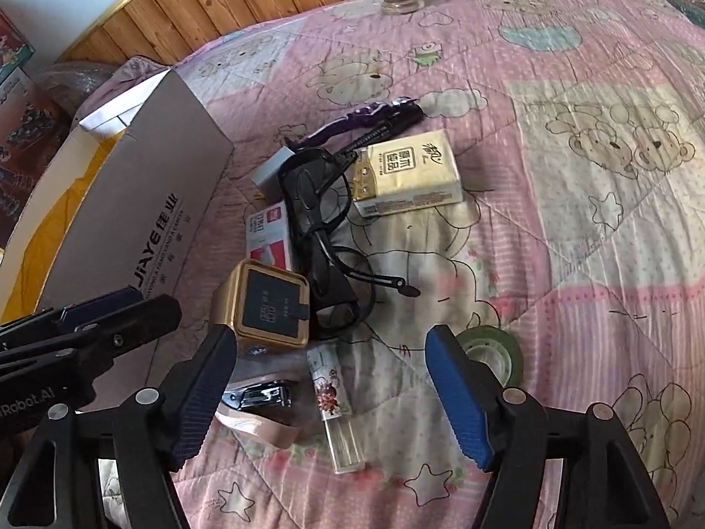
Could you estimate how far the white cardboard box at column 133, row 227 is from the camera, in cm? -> approx. 24 cm
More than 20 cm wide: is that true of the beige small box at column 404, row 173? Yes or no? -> no
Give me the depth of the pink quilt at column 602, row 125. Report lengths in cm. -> approx. 20 cm
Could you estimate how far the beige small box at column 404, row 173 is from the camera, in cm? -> approx. 22 cm
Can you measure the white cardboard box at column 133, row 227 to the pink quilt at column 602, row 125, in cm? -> approx. 41 cm
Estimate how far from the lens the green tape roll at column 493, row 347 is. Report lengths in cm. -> approx. 16 cm
